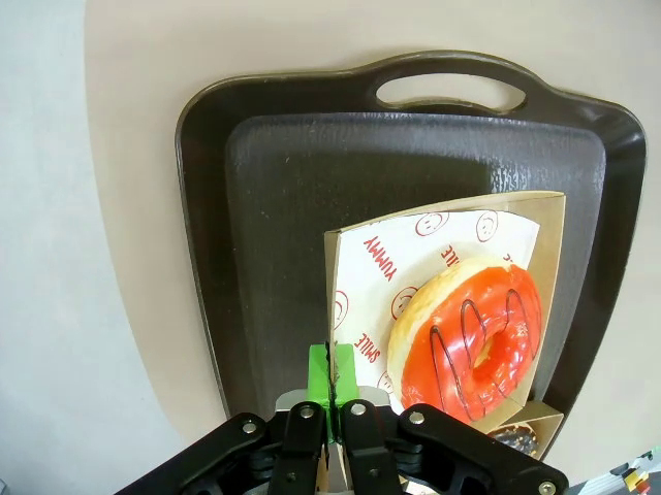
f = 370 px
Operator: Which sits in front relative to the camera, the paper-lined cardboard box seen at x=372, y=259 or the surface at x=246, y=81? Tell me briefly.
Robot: Going with the paper-lined cardboard box seen at x=372, y=259.
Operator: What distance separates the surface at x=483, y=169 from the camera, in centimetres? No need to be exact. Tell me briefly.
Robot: Roughly 21 centimetres from the viewpoint.
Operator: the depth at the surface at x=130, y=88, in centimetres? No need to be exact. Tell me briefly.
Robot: The camera is 18 centimetres from the surface at x=130, y=88.
